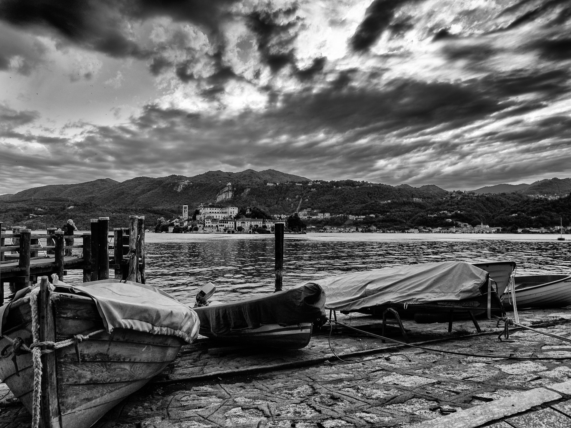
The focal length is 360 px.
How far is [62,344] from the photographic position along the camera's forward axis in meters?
3.51

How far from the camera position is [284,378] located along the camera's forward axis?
5737 millimetres

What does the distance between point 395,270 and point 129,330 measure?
678cm

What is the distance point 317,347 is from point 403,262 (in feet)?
91.7

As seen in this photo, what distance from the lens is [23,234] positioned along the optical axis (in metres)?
12.3

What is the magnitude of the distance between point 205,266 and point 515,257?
33617 millimetres

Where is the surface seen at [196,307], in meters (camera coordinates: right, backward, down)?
(-2.11, -8.40, 2.22)

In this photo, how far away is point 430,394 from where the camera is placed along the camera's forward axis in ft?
15.6

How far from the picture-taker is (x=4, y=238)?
11556mm

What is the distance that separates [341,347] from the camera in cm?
759

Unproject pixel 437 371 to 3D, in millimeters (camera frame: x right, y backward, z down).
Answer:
(2490, -5805, 2592)

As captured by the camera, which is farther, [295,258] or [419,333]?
[295,258]

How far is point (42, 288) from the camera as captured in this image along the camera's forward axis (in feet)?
11.3

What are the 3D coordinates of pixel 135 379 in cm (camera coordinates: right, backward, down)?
(-191, -449, 212)

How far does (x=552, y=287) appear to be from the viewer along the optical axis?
479 inches

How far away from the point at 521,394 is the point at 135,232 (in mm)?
15260

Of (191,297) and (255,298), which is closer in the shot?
(255,298)

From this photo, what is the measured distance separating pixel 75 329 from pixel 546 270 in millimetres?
31568

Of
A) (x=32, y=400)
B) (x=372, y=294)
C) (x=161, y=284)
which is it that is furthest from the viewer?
(x=161, y=284)

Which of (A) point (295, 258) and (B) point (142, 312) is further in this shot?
(A) point (295, 258)

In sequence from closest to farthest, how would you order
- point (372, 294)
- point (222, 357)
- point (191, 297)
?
point (222, 357), point (372, 294), point (191, 297)

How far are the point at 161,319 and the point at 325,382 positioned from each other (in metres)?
2.73

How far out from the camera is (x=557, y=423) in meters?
3.15
